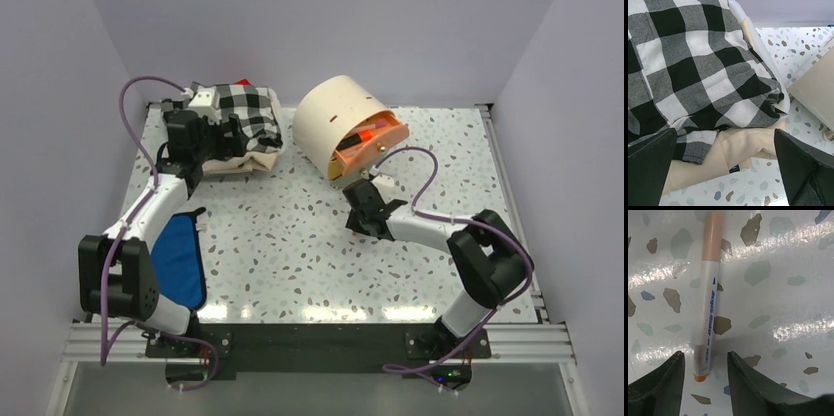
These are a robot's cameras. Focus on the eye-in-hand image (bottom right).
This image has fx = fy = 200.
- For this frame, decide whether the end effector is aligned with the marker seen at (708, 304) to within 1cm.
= nope
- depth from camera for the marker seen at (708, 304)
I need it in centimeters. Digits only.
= 14.7
